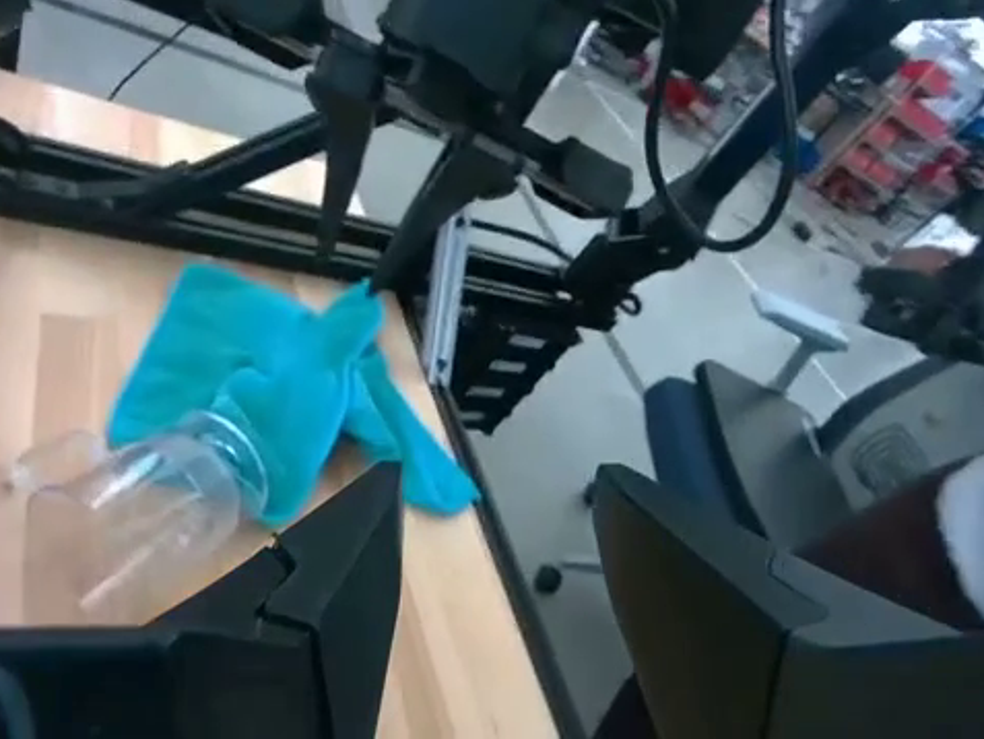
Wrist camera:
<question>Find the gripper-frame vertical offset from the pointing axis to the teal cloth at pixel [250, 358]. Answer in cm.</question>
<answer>The TCP, moving up or down in the end effector's frame to center on the teal cloth at pixel [250, 358], needs to go 8.9 cm down.</answer>
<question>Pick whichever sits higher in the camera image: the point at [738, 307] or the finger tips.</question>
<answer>In the camera image, the point at [738, 307] appears higher than the finger tips.</answer>
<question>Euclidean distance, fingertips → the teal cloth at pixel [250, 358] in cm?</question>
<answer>The distance separating the teal cloth at pixel [250, 358] from the fingertips is 37.4 cm.</answer>
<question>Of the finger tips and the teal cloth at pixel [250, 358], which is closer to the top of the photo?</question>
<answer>The teal cloth at pixel [250, 358] is nearer the top of the photo than the finger tips.</answer>
